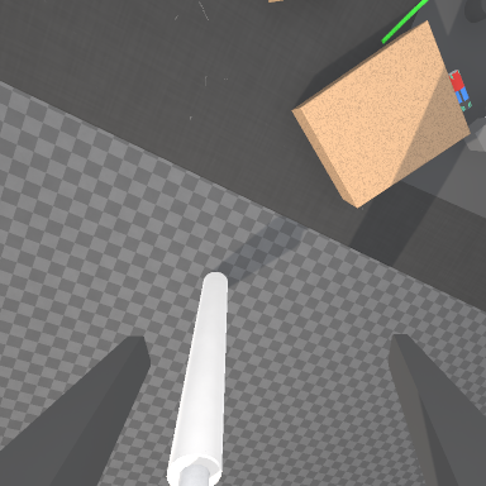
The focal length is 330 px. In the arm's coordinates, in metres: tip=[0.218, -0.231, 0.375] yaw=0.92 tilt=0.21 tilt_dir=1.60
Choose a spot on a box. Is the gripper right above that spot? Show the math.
Box: at (384, 117)
Going straight down, the gripper lands at: (243, 194)
Error right in the picture ≈ 0.161 m
Error up in the picture ≈ 0.091 m
Picture right, in the arm's axes = (cos(yaw), sin(yaw)) = (cos(0.92), sin(0.92)) = (0.606, 0.796)
Picture up, in the arm's axes = (-sin(yaw), cos(yaw)) = (-0.796, 0.606)
Move = error right × picture right + error up × picture up = 0.161 × (0.606, 0.796) + 0.091 × (-0.796, 0.606) = (0.025, 0.183) m
Goal = tip + move = (0.218, -0.231) + (0.025, 0.183) = (0.243, -0.048) m
Length of the move = √(0.025² + 0.183²) = 0.185 m
Lined up (within 0.02 m)? 0.185 ≥ 0.02, so no
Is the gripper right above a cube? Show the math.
Cube: at (482, 134)
Going straight down, the gripper lands at: (243, 194)
Error right in the picture ≈ 0.310 m
Error up in the picture ≈ 0.068 m
Picture right, in the arm's axes = (cos(yaw), sin(yaw)) = (cos(0.92), sin(0.92)) = (0.606, 0.796)
Picture up, in the arm's axes = (-sin(yaw), cos(yaw)) = (-0.796, 0.606)
Move = error right × picture right + error up × picture up = 0.310 × (0.606, 0.796) + 0.068 × (-0.796, 0.606) = (0.134, 0.288) m
Goal = tip + move = (0.218, -0.231) + (0.134, 0.288) = (0.352, 0.057) m
Length of the move = √(0.134² + 0.288²) = 0.318 m
Lined up (within 0.02 m)? 0.318 ≥ 0.02, so no
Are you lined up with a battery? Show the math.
Battery: at (460, 90)
Going straight down, the gripper lands at: (243, 194)
Error right in the picture ≈ 0.281 m
Error up in the picture ≈ 0.122 m
Picture right, in the arm's axes = (cos(yaw), sin(yaw)) = (cos(0.92), sin(0.92)) = (0.606, 0.796)
Picture up, in the arm's axes = (-sin(yaw), cos(yaw)) = (-0.796, 0.606)
Move = error right × picture right + error up × picture up = 0.281 × (0.606, 0.796) + 0.122 × (-0.796, 0.606) = (0.073, 0.298) m
Goal = tip + move = (0.218, -0.231) + (0.073, 0.298) = (0.291, 0.067) m
Length of the move = √(0.073² + 0.298²) = 0.307 m
Lined up (within 0.02 m)? 0.307 ≥ 0.02, so no
